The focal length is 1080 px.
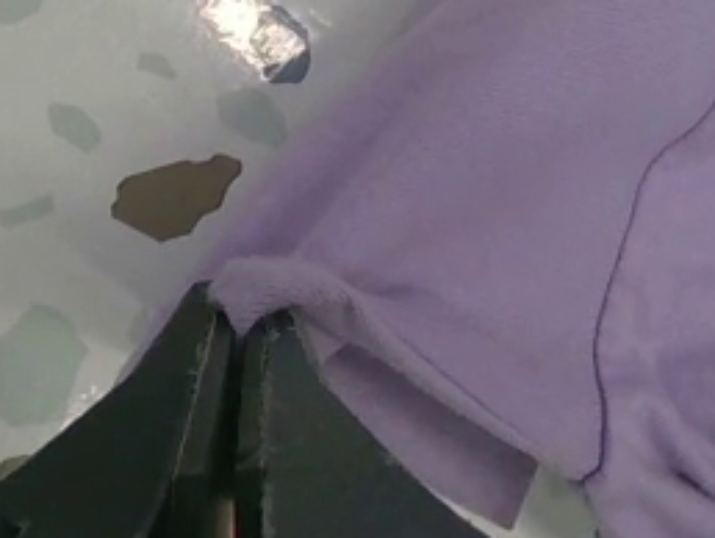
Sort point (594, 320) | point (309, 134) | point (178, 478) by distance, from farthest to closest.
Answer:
point (594, 320)
point (309, 134)
point (178, 478)

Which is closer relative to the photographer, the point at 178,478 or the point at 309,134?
the point at 178,478

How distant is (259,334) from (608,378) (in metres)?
0.117

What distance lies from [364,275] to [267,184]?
2.4cm

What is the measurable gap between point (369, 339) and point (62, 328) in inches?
2.50

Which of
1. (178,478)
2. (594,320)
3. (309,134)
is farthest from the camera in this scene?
(594,320)

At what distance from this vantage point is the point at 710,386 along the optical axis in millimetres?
228

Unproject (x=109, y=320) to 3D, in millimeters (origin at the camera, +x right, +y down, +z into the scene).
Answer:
(-49, 10, 213)

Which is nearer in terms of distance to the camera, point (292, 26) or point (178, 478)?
point (178, 478)

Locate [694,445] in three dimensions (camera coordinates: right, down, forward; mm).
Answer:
(67, 35, 226)

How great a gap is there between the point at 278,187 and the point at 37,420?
0.069 meters

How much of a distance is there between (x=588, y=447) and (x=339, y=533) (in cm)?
19.3

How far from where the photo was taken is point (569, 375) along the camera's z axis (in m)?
0.220

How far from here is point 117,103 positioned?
0.207 meters

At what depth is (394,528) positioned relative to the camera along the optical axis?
3.5 centimetres

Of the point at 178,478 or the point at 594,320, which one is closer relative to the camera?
the point at 178,478

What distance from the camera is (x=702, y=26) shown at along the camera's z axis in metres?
0.214

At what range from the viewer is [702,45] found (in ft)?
0.703

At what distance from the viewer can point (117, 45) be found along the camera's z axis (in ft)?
0.671

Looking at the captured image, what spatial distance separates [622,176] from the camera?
216mm

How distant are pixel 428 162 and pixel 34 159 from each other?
0.075 m

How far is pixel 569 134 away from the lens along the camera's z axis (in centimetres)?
20.9

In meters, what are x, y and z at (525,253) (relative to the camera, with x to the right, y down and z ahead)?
(0.032, -0.003, 0.212)
